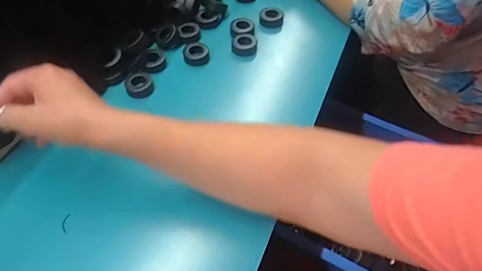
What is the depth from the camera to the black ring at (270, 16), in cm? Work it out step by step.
Edge pixels: (259, 18), (283, 18)
True size parallel to the image plane ≈ 3.9 cm
Size in pixels = 283 − 259 = 24 px
Focal length ≈ 360 px
Distance = focal length × true size / size in pixels = 360 × 3.9 / 24 = 58.5 cm
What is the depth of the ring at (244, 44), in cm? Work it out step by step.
Edge pixels: (231, 45), (257, 45)
True size parallel to the image plane ≈ 3.8 cm
Size in pixels = 257 − 231 = 26 px
Distance = focal length × true size / size in pixels = 360 × 3.8 / 26 = 52.6 cm
